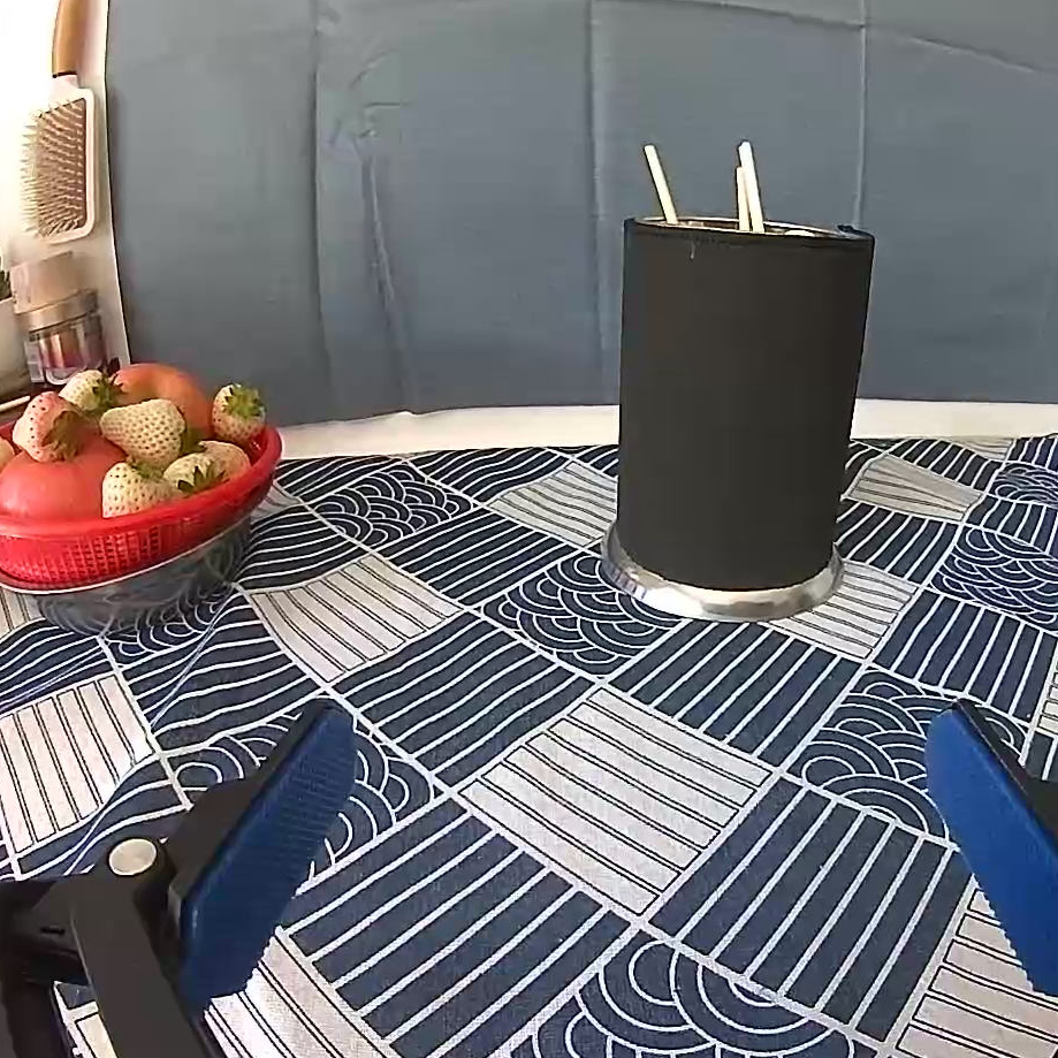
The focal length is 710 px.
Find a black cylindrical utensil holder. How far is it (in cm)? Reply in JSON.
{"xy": [738, 328], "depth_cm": 25.2}
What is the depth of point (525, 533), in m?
0.361
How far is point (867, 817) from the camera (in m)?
0.199
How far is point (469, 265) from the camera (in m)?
0.468
